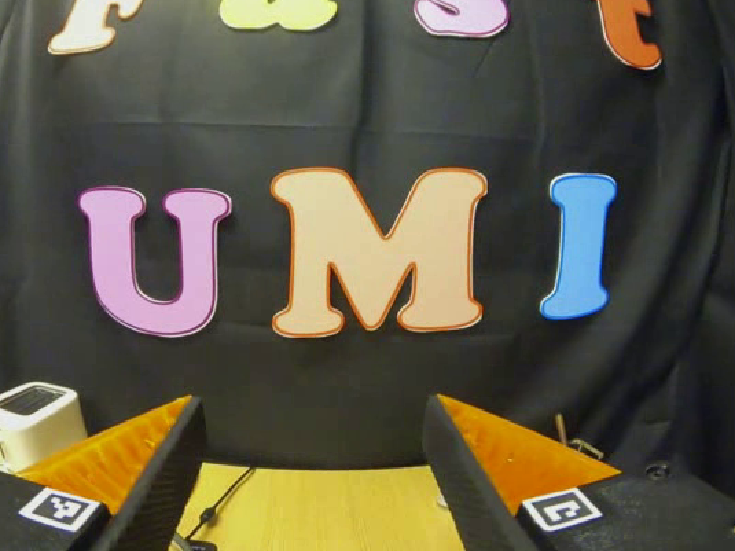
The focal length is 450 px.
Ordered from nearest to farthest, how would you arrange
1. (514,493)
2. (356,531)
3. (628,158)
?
(514,493), (356,531), (628,158)

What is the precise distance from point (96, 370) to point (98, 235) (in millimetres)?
288

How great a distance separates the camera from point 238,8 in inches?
23.17

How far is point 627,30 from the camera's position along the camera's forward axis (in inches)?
26.62

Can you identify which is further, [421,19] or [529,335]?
[529,335]

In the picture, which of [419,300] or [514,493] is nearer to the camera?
[514,493]

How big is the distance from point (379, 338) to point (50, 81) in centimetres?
81.9

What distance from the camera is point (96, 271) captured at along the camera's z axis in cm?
64.1

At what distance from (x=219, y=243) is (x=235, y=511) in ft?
1.66

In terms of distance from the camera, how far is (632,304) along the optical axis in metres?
0.76

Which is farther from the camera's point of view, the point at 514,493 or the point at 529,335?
the point at 529,335

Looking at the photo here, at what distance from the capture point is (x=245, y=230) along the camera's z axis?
25.65 inches

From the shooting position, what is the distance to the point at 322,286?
670 mm

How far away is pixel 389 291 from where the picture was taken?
0.69m

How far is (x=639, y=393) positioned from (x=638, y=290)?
280 mm

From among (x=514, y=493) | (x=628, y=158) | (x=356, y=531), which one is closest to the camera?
(x=514, y=493)

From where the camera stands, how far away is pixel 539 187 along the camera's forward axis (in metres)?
0.72

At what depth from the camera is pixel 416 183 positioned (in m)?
0.67

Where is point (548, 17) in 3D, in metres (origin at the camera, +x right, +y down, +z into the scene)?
(0.379, -0.550, 0.669)

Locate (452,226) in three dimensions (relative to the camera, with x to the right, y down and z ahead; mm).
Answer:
(139, -88, 700)

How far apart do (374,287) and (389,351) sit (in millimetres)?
126

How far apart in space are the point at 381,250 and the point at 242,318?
0.25 meters

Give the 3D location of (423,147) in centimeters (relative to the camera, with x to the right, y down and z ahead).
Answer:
(9.3, -22.7, 66.7)
